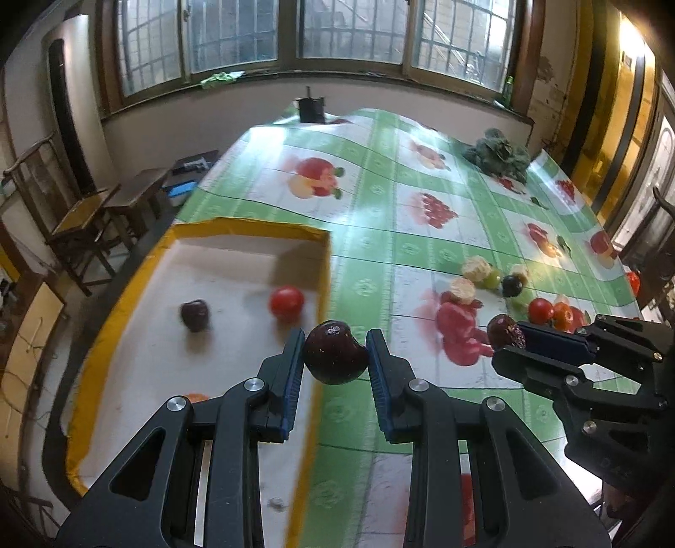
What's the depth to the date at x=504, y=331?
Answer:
~11.7 centimetres
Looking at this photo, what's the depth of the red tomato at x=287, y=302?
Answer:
~21.6 centimetres
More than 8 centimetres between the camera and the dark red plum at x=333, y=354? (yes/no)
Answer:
yes
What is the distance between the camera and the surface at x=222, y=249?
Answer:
~27.7 centimetres
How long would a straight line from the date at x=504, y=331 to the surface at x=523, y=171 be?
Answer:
~61.4 centimetres
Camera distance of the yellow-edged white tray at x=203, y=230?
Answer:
~26.1 centimetres
